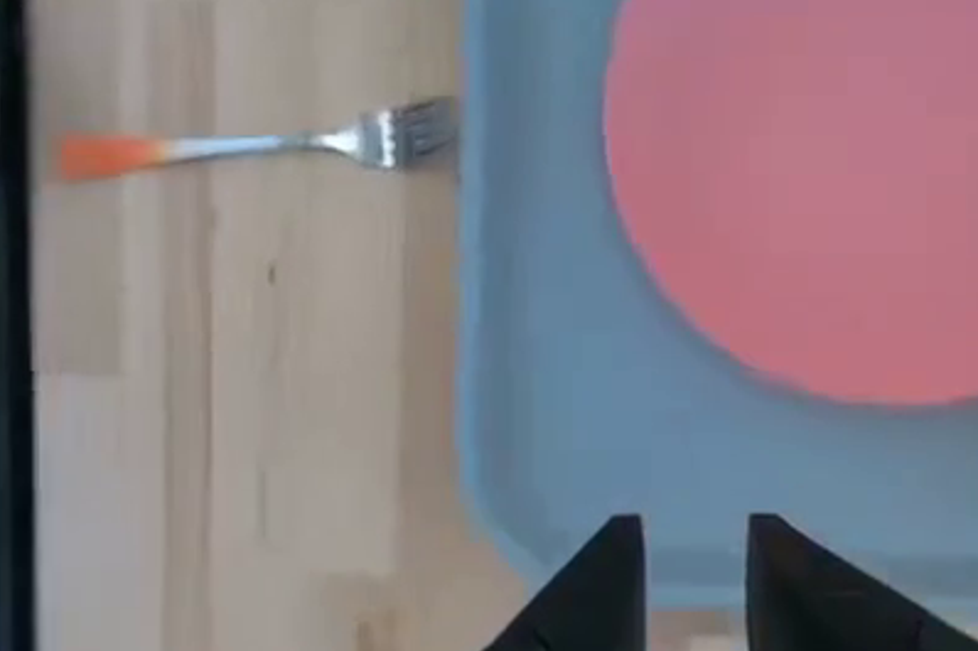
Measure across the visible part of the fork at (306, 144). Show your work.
Physical size ≈ 19.7 cm
Endpoints: (57, 170), (456, 129)
Apparent size = sqrt((456 - 57)^2 + (170 - 129)^2) = 401 px
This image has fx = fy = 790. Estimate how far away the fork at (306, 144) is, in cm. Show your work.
Depth = focal length * physical size / apparent size = 790 * 19.7 / 401 = 38.8 cm
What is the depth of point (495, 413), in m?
0.370
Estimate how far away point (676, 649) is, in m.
0.377
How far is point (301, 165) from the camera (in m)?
0.369
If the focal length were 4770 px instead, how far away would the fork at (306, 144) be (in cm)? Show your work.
Depth = focal length * physical size / apparent size = 4770 * 19.7 / 401 = 234.3 cm
